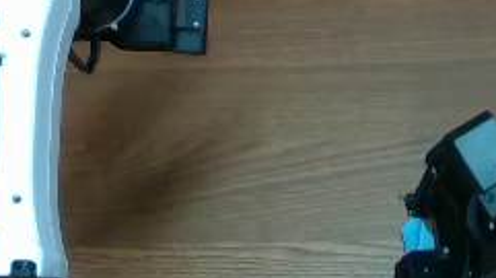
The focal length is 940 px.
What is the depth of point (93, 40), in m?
0.710
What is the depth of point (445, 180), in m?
0.672
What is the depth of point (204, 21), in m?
0.722
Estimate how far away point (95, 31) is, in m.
0.693
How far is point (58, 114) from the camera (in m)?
0.551
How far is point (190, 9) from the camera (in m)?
0.723
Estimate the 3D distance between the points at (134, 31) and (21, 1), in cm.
19.1
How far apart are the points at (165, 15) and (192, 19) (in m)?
0.025
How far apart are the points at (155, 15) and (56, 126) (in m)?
0.192
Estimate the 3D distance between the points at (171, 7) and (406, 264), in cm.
26.2
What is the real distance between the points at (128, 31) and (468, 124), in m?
0.269
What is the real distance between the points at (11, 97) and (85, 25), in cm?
18.1
